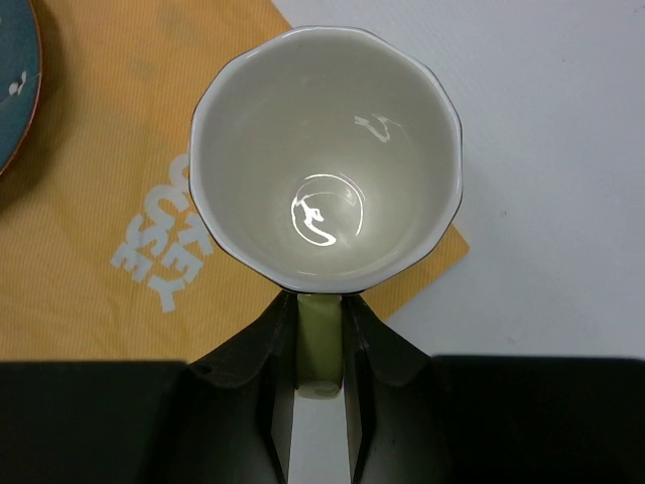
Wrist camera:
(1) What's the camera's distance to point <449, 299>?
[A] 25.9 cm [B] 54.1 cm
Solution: A
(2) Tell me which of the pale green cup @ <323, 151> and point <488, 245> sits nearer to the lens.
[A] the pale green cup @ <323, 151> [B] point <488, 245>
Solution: A
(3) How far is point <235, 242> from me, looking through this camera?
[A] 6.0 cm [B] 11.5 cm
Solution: B
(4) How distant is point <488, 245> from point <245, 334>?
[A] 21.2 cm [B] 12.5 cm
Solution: A
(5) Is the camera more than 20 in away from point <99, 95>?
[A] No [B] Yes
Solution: A
